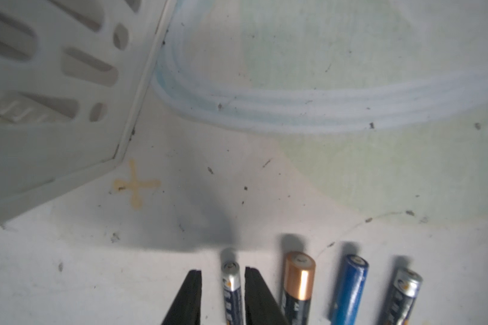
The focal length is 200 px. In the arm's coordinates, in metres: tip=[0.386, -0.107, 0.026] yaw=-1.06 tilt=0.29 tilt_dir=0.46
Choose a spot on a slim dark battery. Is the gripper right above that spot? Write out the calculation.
Slim dark battery: pixel (231, 289)
Going straight down, the gripper lands at: (223, 250)
Gap right in the picture ≈ 0.004 m
Gap up in the picture ≈ -0.017 m
Picture right, in the arm's axes = (cos(yaw), sin(yaw)) = (cos(-1.06), sin(-1.06)) = (0.489, -0.872)
Picture up, in the arm's axes = (-sin(yaw), cos(yaw)) = (0.872, 0.489)
Move = gap right × picture right + gap up × picture up = 0.004 × (0.489, -0.872) + (-0.017) × (0.872, 0.489) = (-0.013, -0.012) m
Target = tip + move = (0.386, -0.107) + (-0.013, -0.012) = (0.373, -0.119) m
Distance to move = √((-0.013)² + (-0.012)²) = 0.018 m
Lined up (within 0.02 m)? 0.018 < 0.02, so yes
